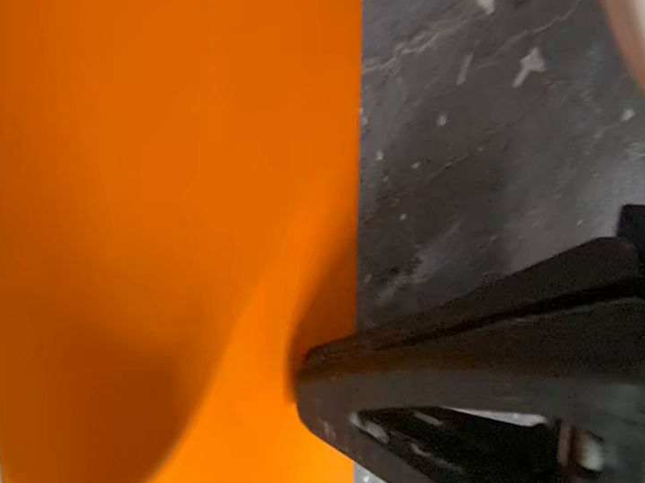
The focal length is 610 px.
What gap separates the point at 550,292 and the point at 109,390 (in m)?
0.09

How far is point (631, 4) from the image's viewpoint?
8.9 centimetres

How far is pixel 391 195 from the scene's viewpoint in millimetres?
154

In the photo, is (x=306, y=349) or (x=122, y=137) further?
(x=306, y=349)

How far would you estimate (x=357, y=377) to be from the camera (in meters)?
0.14

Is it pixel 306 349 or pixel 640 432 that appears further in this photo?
pixel 306 349

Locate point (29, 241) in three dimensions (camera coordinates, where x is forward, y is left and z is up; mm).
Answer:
(101, 50, 0)

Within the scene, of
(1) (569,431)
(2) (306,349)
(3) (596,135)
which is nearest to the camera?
(1) (569,431)

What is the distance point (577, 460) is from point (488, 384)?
0.064 ft

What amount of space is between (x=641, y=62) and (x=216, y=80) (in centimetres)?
7.1

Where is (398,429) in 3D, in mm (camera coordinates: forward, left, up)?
(143, -17, -40)

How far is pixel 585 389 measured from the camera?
107 millimetres

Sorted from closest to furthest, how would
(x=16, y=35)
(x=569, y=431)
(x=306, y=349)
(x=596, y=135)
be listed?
1. (x=16, y=35)
2. (x=569, y=431)
3. (x=306, y=349)
4. (x=596, y=135)

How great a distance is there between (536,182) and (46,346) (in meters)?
0.14

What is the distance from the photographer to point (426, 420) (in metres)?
0.15

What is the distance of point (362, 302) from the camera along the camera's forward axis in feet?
0.52

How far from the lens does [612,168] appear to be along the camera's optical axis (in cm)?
19.4

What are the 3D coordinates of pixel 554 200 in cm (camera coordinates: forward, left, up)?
(18.5, -6.8, 1.2)

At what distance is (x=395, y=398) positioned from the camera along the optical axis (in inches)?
5.24

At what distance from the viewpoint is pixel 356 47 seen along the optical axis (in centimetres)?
13.6

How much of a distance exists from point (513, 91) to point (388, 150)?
0.04 m
